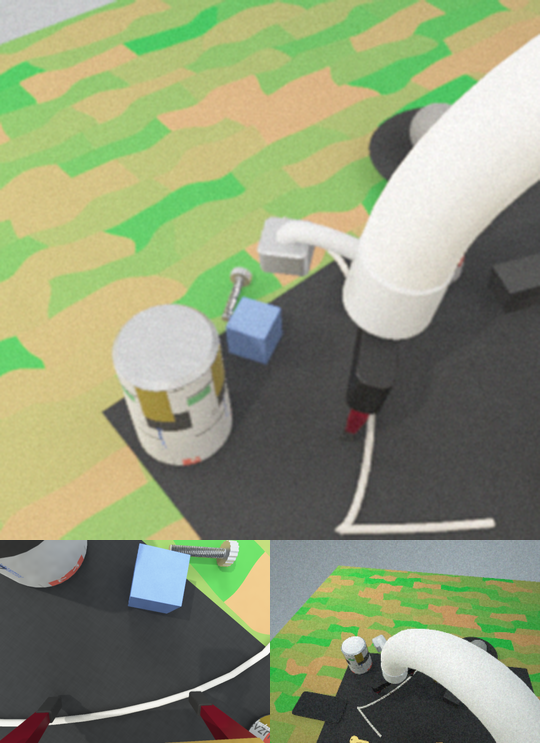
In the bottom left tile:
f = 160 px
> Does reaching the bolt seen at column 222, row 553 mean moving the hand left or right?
Right, I think.
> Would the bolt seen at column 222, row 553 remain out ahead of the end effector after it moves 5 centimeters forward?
no
